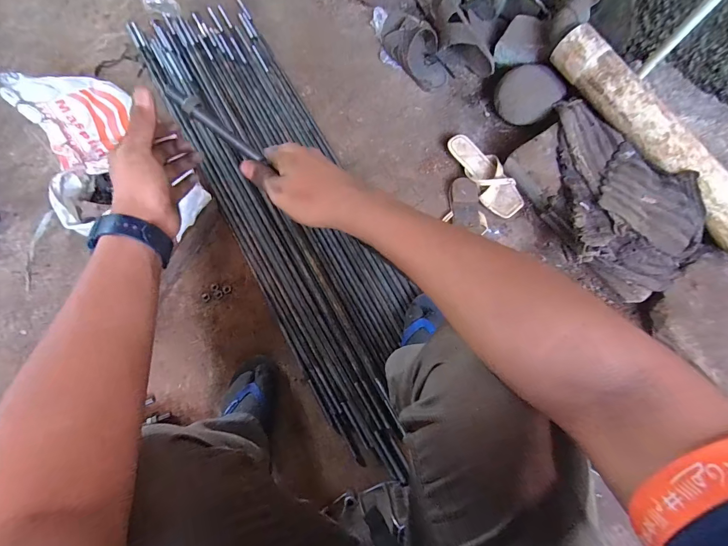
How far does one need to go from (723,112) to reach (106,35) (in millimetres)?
1635

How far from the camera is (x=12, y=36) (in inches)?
39.48

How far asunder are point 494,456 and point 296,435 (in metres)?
0.55

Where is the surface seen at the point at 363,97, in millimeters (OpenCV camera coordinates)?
(-3, -489, 948)

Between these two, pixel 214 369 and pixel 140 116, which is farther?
pixel 214 369

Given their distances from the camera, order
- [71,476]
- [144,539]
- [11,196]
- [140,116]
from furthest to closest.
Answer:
[11,196]
[140,116]
[144,539]
[71,476]

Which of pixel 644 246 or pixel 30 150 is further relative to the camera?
pixel 30 150

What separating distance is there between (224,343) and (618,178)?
0.94 m

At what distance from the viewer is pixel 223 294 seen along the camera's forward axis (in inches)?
30.70

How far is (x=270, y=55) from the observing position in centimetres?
97.4

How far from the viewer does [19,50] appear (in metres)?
0.98

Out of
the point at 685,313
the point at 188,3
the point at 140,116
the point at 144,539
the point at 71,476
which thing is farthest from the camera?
the point at 188,3

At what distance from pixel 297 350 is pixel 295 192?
494 mm

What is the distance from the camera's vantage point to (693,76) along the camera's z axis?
790 millimetres

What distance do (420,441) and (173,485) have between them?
0.655 ft

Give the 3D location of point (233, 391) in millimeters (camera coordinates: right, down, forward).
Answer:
(-260, 236, 677)

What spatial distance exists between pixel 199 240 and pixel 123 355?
599 millimetres

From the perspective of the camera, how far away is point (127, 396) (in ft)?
0.83

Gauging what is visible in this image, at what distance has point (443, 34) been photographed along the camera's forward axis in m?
0.92

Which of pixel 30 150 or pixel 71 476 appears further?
pixel 30 150

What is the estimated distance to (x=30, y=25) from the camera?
1.02 m

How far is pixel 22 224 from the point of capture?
82.4 cm

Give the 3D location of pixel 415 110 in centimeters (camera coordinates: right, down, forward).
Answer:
(14.0, -44.3, 92.6)
